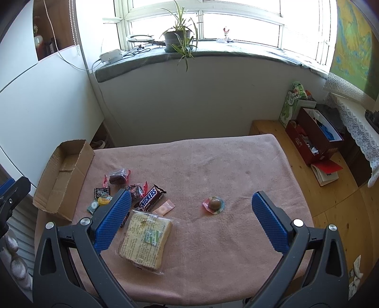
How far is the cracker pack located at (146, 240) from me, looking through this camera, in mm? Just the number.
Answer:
214
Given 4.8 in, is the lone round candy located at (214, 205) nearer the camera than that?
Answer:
no
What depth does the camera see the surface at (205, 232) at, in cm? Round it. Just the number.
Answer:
25
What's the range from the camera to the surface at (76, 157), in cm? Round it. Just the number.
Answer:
40
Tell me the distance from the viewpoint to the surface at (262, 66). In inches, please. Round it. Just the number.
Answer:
24
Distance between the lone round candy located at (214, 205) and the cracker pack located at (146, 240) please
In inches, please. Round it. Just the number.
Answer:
6
